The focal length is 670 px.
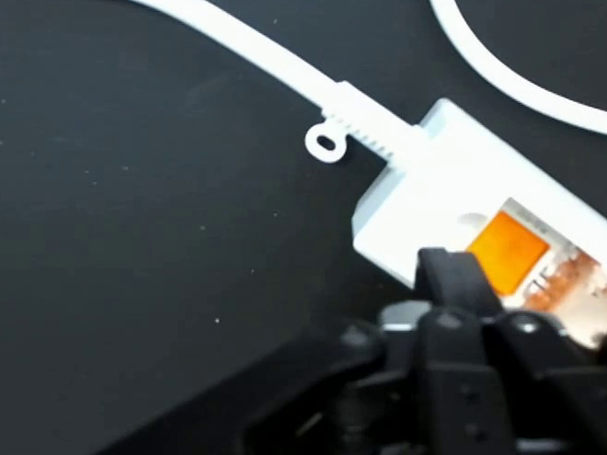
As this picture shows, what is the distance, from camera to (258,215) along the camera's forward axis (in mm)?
240

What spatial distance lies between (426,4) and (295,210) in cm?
8.1

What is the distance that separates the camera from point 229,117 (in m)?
0.228

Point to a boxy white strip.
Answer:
(588, 235)

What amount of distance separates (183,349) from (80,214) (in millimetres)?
64

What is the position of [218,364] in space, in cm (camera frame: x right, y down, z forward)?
(-3.3, 5.3, 26.3)

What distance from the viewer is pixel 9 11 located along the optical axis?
0.734 ft

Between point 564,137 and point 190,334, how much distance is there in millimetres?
152

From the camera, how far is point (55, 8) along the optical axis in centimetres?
22.2

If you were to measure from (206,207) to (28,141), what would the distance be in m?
0.066

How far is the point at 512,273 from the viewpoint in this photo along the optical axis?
0.188 metres

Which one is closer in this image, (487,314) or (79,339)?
(487,314)

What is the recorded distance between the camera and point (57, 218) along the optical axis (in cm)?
24.8

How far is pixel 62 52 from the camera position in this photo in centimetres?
22.7

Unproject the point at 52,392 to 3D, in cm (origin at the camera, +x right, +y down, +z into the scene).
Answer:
(-10.0, 6.6, 27.5)

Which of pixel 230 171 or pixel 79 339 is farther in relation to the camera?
pixel 79 339

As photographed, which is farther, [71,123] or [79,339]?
[79,339]

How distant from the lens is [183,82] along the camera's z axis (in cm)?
22.6
